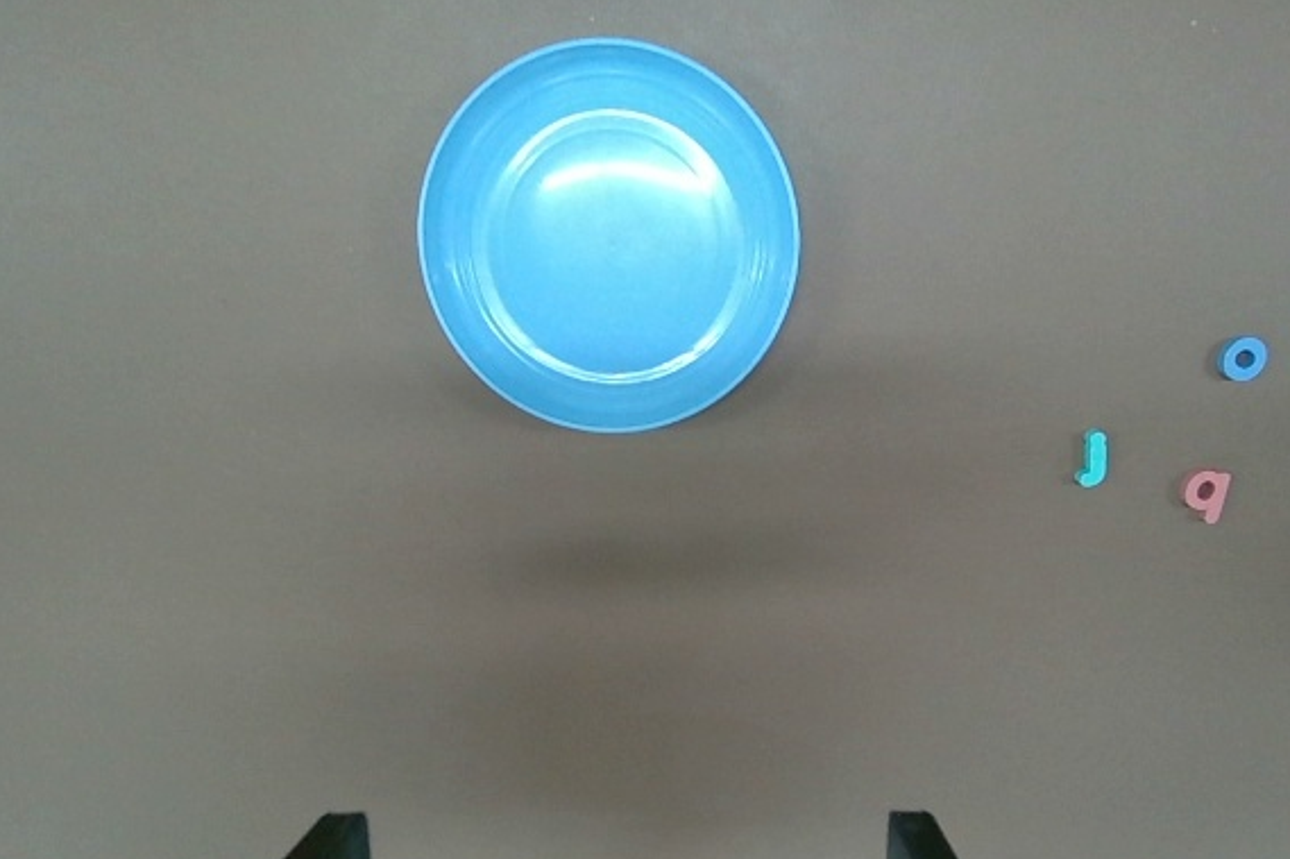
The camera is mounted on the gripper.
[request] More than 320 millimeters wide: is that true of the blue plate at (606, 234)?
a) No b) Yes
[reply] a
